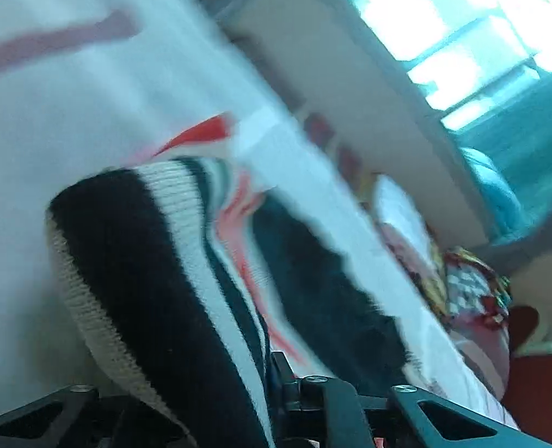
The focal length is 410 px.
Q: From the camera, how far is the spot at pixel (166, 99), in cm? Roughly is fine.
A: 28
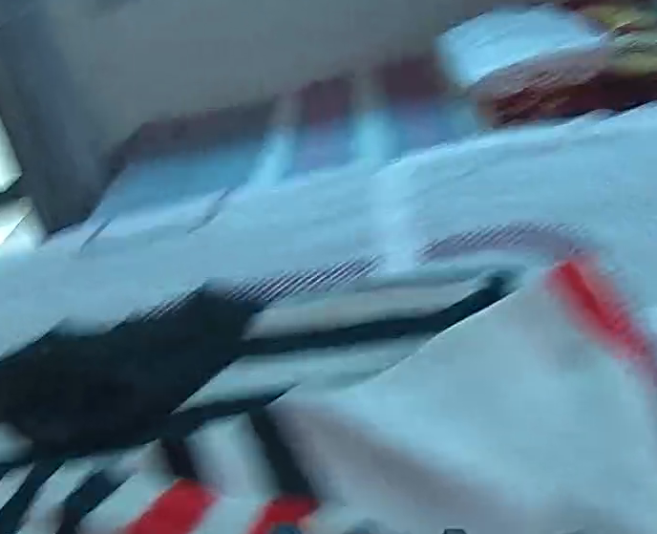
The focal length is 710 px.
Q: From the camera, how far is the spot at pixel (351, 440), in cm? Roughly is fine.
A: 26
